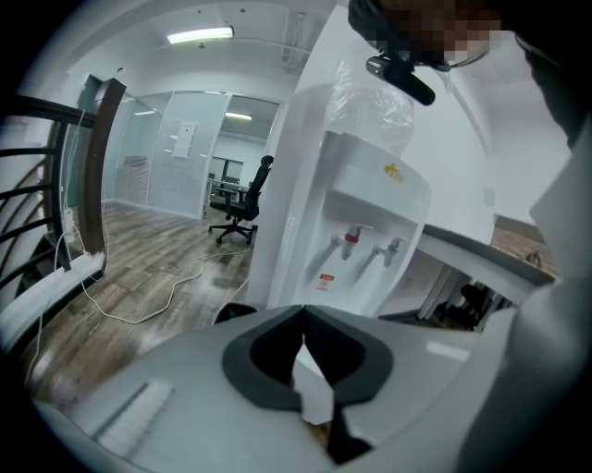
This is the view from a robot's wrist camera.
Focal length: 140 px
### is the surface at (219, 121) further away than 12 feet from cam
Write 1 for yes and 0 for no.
0

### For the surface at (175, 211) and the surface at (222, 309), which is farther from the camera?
The surface at (175, 211).

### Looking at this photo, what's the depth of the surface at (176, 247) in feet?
3.8 feet.

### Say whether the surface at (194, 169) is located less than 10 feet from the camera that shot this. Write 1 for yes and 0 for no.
1

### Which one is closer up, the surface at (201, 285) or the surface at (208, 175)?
The surface at (201, 285).

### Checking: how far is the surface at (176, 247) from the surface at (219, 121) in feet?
7.0 feet.

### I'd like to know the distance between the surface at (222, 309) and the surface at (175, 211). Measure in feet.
8.3 feet.

